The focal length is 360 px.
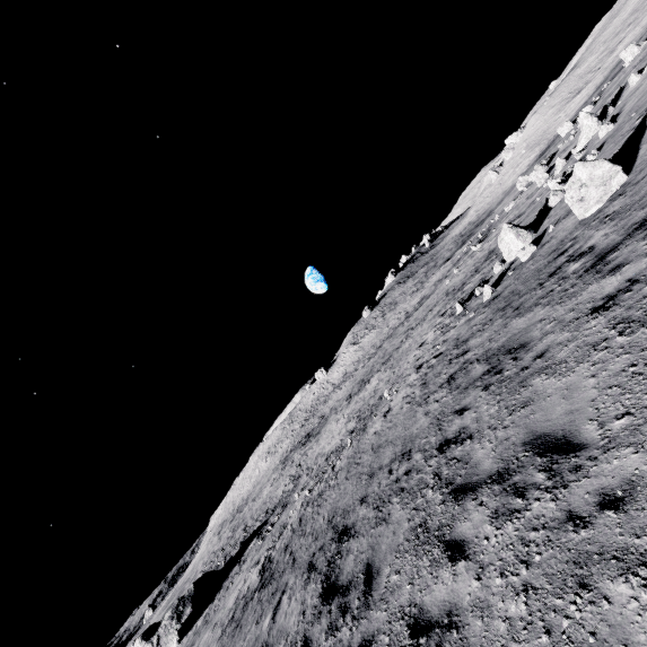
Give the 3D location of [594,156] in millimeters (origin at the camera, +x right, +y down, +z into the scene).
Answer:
(11604, -7163, 16031)

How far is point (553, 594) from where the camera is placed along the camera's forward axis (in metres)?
3.34

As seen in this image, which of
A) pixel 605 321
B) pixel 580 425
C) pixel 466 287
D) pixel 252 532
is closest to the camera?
pixel 580 425

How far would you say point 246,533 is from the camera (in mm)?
35258

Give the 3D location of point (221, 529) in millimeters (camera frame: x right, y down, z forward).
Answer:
(-20874, 42110, 72804)

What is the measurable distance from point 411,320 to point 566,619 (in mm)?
41399

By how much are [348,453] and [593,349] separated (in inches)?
569

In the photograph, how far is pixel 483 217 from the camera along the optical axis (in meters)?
68.8

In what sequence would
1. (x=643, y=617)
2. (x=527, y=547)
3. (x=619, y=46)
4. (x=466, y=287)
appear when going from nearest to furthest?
(x=643, y=617)
(x=527, y=547)
(x=466, y=287)
(x=619, y=46)

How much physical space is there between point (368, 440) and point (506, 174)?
79374 mm

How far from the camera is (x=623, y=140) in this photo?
13.6 m

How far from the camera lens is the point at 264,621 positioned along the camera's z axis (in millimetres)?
10254

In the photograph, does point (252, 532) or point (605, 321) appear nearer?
point (605, 321)

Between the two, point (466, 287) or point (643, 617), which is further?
point (466, 287)

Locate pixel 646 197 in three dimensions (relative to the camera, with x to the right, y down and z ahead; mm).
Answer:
(7003, -2743, 8148)

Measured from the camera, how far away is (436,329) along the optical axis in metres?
22.8

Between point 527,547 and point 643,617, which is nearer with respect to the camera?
point 643,617

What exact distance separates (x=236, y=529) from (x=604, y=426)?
53304 mm

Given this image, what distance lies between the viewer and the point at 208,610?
936 inches

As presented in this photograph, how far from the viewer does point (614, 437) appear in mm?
4072

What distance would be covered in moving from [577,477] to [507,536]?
1.08 m

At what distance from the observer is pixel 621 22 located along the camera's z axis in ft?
209

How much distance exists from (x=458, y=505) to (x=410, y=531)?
131cm
